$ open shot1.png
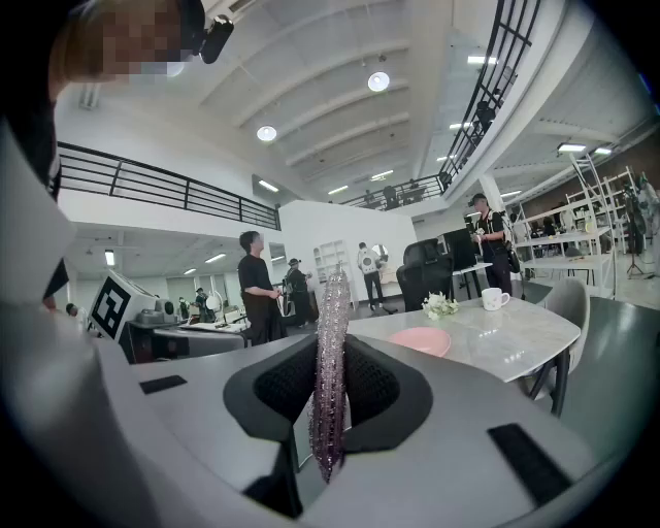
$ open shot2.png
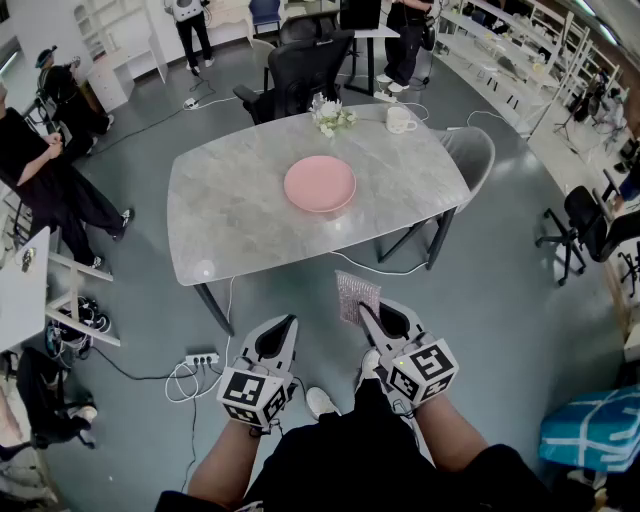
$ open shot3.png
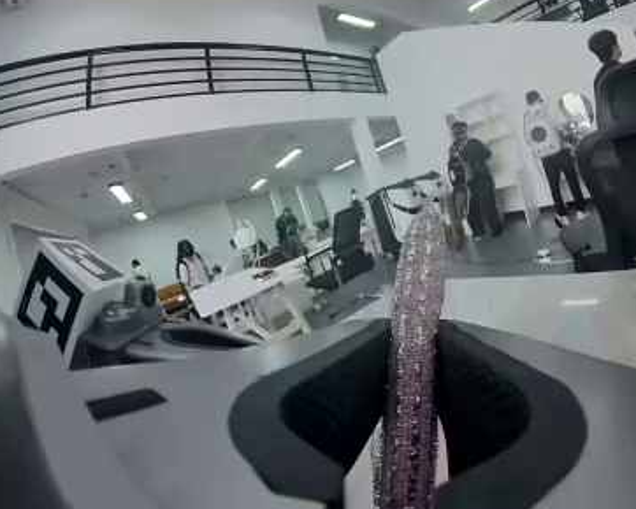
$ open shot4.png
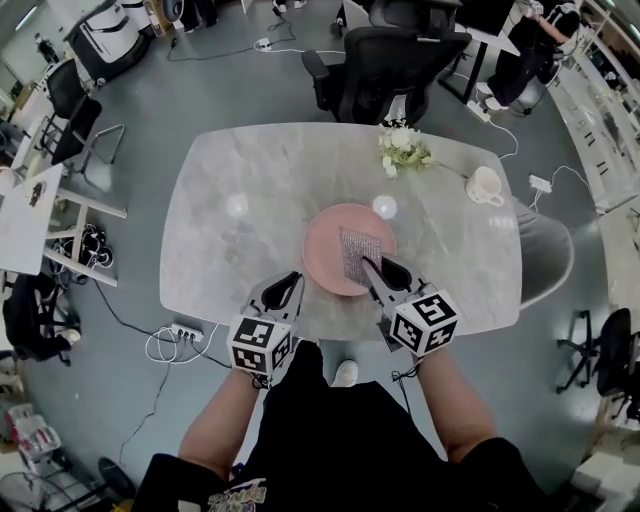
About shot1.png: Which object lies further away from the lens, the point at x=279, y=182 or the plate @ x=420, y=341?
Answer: point at x=279, y=182
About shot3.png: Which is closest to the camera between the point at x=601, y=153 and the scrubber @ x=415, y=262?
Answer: scrubber @ x=415, y=262
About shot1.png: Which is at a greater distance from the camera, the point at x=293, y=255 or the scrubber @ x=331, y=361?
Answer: point at x=293, y=255
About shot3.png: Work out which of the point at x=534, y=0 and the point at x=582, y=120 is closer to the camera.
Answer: point at x=582, y=120
